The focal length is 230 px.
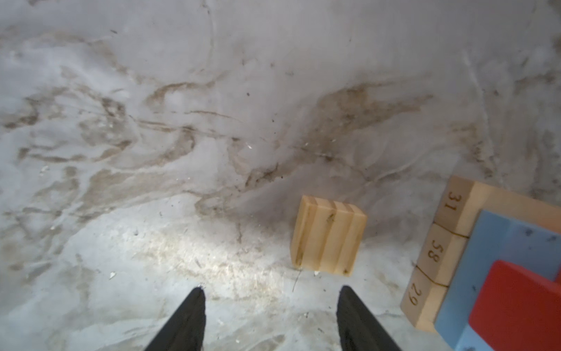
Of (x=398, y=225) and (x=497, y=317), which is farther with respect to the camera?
(x=398, y=225)

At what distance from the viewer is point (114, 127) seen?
109 mm

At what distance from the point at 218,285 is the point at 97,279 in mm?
64

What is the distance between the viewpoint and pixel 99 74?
0.103 meters

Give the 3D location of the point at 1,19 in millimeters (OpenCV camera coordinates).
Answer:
(-123, -64, 96)

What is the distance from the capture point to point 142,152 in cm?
11.2

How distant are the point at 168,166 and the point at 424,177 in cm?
13.0

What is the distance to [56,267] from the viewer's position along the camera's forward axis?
4.74 inches

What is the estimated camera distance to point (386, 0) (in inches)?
4.18

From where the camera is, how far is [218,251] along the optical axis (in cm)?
12.5

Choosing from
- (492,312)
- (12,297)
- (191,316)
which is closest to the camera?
(191,316)

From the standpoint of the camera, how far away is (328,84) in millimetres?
112

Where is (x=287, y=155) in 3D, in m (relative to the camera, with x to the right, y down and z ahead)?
(0.003, -0.009, 0.117)

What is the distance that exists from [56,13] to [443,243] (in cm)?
20.6

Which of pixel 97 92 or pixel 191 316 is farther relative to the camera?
pixel 97 92

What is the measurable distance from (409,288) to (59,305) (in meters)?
0.190

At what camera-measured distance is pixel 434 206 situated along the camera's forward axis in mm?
128
